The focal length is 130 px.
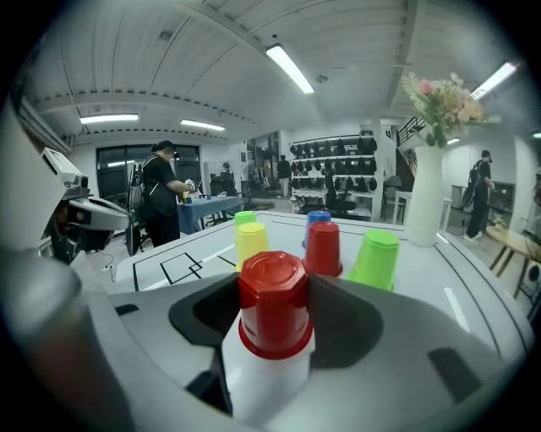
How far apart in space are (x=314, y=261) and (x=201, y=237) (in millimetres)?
332

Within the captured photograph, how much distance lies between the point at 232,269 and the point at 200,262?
0.261 ft

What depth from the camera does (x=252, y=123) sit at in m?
3.700

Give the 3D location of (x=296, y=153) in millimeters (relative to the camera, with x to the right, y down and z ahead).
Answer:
(526, -1507, 3022)

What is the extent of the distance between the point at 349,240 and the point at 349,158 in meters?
2.835

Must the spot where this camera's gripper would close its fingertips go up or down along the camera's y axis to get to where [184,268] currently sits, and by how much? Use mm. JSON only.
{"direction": "down", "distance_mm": 58}

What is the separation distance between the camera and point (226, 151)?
506.8 centimetres

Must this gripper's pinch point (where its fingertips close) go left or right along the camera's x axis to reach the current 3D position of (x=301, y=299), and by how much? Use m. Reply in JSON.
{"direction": "right", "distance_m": 0.026}

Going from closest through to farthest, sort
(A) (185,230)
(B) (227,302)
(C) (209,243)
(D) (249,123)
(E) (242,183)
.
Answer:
(B) (227,302)
(C) (209,243)
(A) (185,230)
(D) (249,123)
(E) (242,183)

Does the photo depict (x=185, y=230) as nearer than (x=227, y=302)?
No

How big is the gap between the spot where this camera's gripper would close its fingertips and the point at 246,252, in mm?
95

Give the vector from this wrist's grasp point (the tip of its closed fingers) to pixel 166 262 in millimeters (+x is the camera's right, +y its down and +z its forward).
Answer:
(-234, 59, 115)

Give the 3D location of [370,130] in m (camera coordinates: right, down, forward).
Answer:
(2.109, -1.829, 2.132)

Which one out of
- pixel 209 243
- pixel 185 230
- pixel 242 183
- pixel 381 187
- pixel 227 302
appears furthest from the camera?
pixel 242 183

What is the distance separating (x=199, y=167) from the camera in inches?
174.20

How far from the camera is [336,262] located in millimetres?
180

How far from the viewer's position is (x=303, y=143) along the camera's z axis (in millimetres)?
2848

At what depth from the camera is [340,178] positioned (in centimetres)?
262.4

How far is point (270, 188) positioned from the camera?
4.880 m

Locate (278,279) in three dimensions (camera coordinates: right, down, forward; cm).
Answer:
(0.2, 4.5, 7.9)

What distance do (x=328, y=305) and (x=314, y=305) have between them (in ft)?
0.040

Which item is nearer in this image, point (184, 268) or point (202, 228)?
point (184, 268)

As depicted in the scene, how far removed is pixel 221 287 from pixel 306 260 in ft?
0.513

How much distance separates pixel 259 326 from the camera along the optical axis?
0.078 meters

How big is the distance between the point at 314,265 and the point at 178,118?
4.386 metres

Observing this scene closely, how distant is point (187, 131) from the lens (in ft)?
11.007
